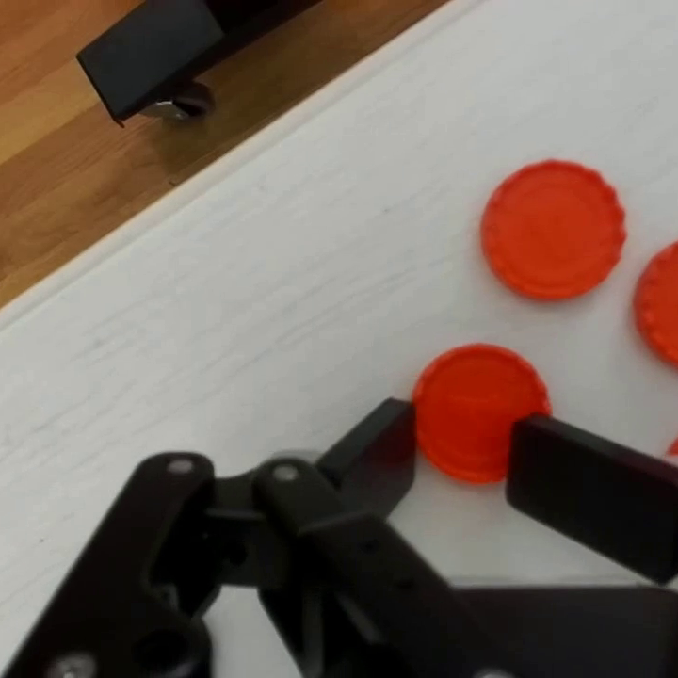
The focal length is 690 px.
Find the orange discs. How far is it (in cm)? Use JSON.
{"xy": [553, 231], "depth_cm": 15.5}
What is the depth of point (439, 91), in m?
0.159
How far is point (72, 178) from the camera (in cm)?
80.0
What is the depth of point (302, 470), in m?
0.123
